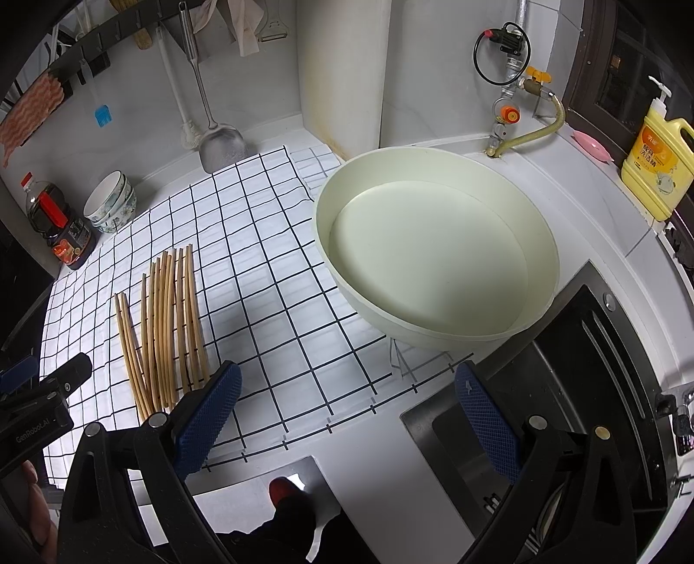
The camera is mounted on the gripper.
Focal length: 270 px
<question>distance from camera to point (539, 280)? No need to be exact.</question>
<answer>26 centimeters.</answer>
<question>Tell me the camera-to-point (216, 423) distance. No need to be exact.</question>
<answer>8 centimeters.</answer>
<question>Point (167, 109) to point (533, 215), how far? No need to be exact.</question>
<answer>66 centimeters.</answer>
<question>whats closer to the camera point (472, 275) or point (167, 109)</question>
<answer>Point (472, 275).</answer>
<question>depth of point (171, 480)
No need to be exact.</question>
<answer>4 centimeters.</answer>
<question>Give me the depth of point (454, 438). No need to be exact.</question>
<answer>23 centimeters.</answer>
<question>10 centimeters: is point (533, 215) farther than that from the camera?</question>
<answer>Yep.</answer>
